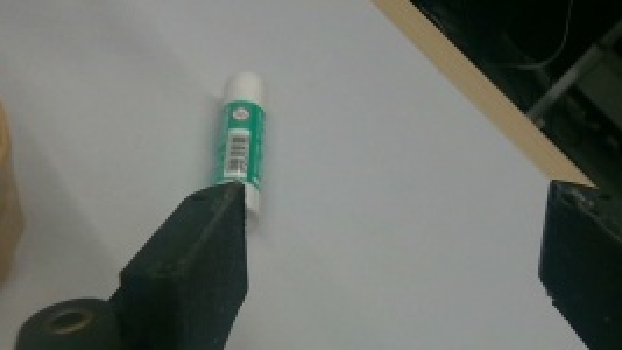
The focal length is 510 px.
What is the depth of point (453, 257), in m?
0.314
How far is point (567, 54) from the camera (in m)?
1.545
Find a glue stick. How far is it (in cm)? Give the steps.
Pixel: (241, 134)
Endpoints: (217, 147), (258, 149)
Size in pixels = √((258 - 217)² + (149 - 147)²) = 41 px
Real size ≈ 2.1 cm
Depth = focal length · real size / size in pixels = 510 · 2.1 / 41 = 26.1 cm
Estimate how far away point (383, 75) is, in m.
0.401
